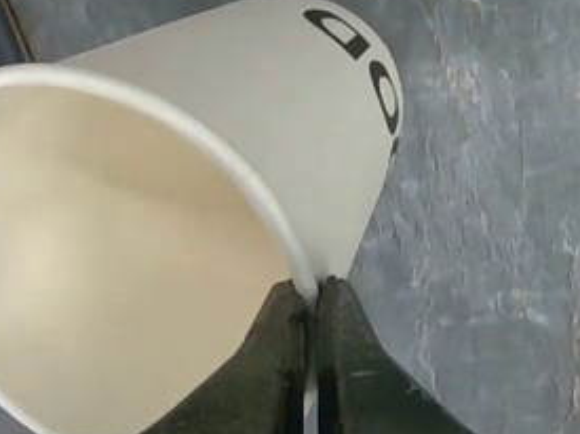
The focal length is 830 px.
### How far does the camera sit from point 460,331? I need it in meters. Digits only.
0.332

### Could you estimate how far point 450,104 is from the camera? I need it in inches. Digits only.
11.6

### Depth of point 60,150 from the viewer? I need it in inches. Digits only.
7.1

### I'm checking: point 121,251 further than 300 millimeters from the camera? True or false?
False

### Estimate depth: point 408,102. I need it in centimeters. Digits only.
29.7

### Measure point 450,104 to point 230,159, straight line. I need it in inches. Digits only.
7.0

